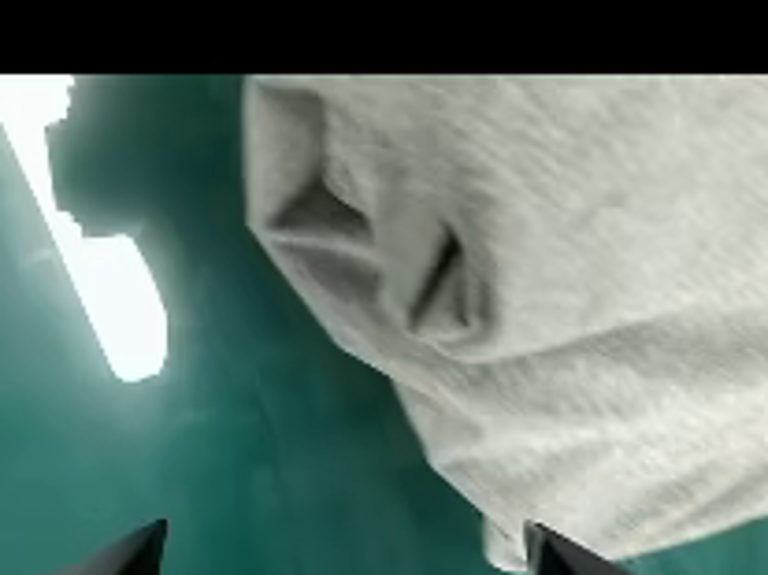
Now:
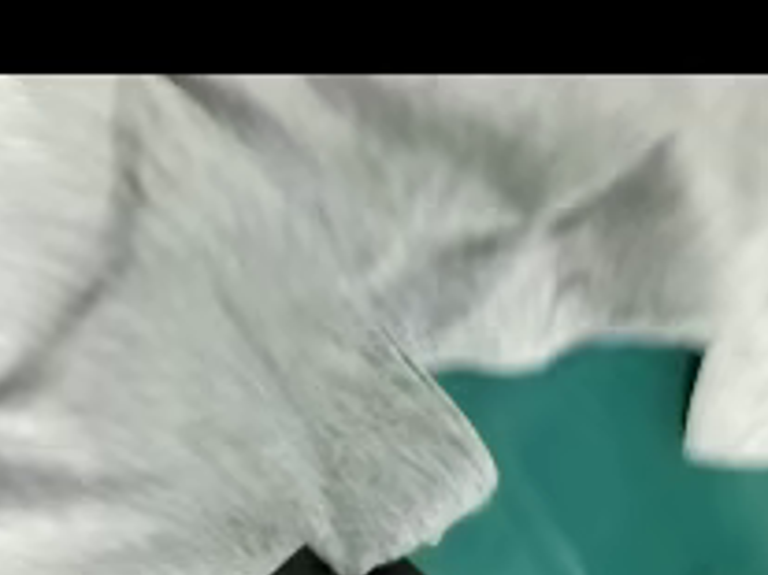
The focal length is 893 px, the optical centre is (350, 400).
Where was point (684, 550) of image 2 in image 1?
out of view
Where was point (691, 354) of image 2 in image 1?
out of view
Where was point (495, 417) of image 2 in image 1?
out of view
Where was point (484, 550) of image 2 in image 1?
out of view
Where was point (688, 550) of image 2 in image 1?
out of view
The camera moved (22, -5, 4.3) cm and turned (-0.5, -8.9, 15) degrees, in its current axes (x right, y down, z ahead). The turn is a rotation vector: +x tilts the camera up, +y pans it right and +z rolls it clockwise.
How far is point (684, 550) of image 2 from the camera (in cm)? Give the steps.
Same point in image 1: out of view, so can't triangulate
Depth: about 30.1 cm
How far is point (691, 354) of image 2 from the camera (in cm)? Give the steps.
Same point in image 1: out of view, so can't triangulate
Depth: about 26.5 cm
